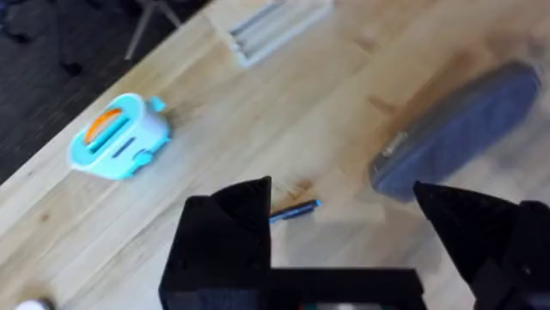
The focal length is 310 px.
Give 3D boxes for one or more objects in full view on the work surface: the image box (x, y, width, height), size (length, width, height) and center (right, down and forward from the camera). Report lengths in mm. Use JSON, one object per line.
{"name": "dark gray pencil case", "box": [370, 61, 171, 141], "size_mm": [223, 69, 95], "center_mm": [220, -26, 385]}
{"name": "turquoise toy toaster", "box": [69, 93, 101, 86], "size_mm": [154, 74, 88], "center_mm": [-235, -26, 497]}

